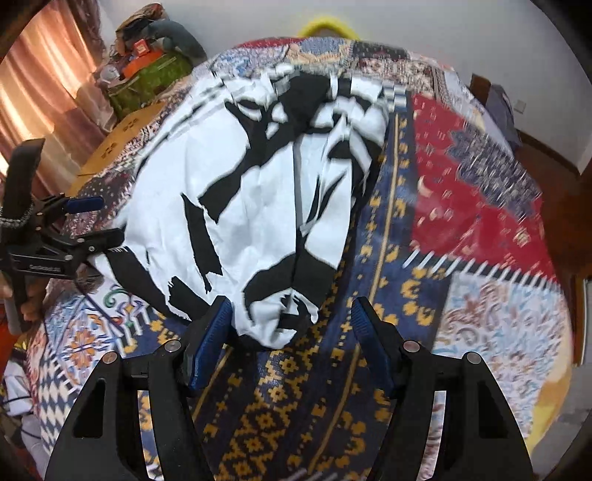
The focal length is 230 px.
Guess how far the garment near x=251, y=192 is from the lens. 13.0 centimeters
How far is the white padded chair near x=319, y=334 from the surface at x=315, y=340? I can't see the white padded chair here.
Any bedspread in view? yes
